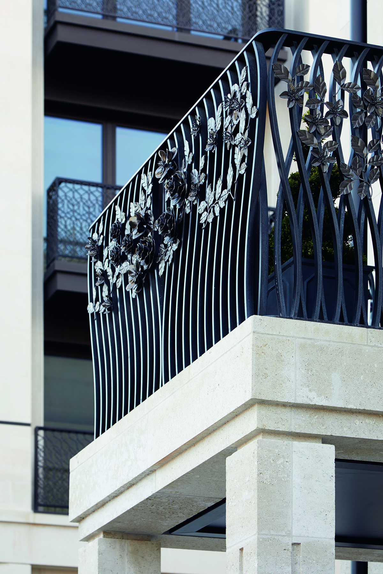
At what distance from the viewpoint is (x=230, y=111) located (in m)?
10.7

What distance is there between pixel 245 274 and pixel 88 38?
67.8 ft

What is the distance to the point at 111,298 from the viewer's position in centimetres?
1470

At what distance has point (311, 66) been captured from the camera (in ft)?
35.0

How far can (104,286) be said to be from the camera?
14.8 metres

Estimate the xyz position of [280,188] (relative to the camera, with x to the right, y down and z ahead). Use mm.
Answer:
(493, -546, 10108)

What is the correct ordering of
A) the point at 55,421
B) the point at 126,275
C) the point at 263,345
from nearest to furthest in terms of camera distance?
1. the point at 263,345
2. the point at 126,275
3. the point at 55,421

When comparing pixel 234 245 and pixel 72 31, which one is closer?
pixel 234 245

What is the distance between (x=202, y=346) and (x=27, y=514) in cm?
1452

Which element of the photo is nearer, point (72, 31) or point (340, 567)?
point (340, 567)

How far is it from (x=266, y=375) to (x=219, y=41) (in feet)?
75.4

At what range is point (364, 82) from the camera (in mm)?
10618

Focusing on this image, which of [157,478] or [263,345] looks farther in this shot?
[157,478]

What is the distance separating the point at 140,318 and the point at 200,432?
10.4 feet

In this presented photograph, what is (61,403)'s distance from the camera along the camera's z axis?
94.5ft

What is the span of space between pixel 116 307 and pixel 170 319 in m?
2.33

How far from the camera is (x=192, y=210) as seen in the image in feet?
39.2

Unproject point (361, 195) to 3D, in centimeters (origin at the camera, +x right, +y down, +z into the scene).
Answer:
(97, -52, 1035)

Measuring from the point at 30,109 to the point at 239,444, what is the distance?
19.1 meters

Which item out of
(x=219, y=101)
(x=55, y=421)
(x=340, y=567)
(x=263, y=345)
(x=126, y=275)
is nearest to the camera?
(x=263, y=345)

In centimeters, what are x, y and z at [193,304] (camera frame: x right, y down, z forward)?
(1, 11, 1167)

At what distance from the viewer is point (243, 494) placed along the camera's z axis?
9.39m

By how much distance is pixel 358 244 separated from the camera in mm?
10276
